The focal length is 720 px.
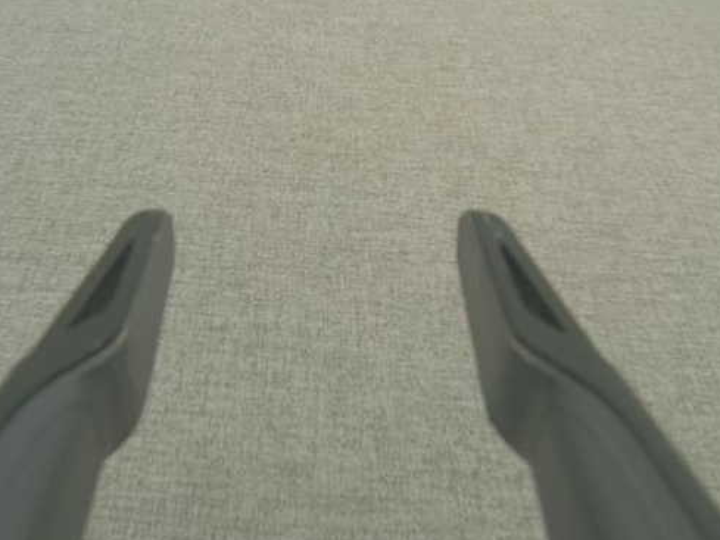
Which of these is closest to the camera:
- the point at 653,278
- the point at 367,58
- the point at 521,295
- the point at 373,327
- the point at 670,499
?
the point at 670,499

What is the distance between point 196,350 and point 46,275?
0.052m

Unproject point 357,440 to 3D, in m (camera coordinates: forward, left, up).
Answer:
(0.181, 0.001, -0.041)

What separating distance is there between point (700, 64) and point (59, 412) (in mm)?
331

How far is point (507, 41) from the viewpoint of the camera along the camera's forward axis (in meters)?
0.323

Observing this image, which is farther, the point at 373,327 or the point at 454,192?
the point at 454,192

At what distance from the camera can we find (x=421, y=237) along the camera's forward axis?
22.7 cm

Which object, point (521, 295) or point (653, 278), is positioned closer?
point (521, 295)

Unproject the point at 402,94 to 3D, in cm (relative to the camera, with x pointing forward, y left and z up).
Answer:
(28.1, -1.8, 7.0)

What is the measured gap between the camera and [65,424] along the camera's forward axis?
0.072 meters

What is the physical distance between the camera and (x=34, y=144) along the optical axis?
238mm

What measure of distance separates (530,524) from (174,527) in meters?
0.080

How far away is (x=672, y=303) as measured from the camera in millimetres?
220

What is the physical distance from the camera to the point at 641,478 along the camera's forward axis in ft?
0.229

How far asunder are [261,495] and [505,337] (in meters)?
0.103

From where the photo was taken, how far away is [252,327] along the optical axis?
198mm

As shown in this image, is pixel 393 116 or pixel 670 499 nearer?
pixel 670 499

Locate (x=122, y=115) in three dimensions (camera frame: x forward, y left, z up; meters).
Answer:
(0.254, 0.087, 0.058)

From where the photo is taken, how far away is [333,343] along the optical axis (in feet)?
0.648

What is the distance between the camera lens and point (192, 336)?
0.194 meters

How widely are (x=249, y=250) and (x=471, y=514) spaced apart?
0.095m

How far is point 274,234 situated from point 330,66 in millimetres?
103

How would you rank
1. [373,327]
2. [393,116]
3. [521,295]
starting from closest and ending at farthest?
[521,295] → [373,327] → [393,116]
